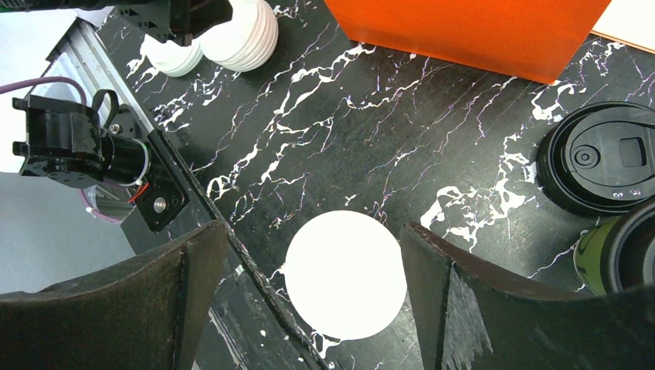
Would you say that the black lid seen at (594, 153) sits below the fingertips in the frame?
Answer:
No
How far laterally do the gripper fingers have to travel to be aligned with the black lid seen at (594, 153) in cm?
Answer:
Right: 21.0cm
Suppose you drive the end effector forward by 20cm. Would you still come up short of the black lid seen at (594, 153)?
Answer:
No
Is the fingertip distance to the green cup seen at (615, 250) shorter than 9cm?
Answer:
No
